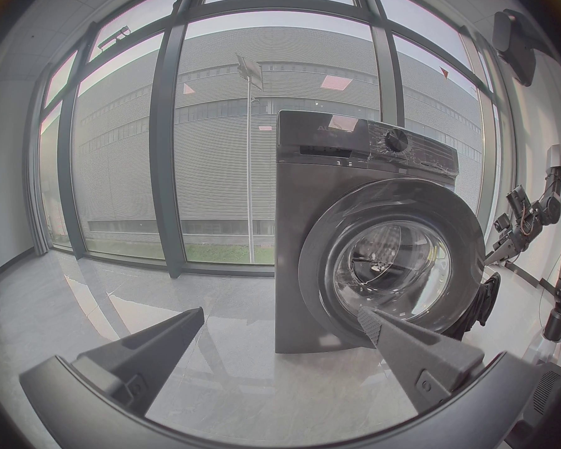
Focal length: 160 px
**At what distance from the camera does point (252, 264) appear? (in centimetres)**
Close to 117.3 cm.

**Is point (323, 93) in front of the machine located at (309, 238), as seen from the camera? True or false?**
False.

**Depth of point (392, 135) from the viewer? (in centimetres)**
About 32.2 cm from the camera.

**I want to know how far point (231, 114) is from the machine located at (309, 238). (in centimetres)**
They're about 95.2 cm apart.

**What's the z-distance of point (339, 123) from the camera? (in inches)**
The depth is 12.8 in.

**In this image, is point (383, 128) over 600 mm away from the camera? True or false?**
False.

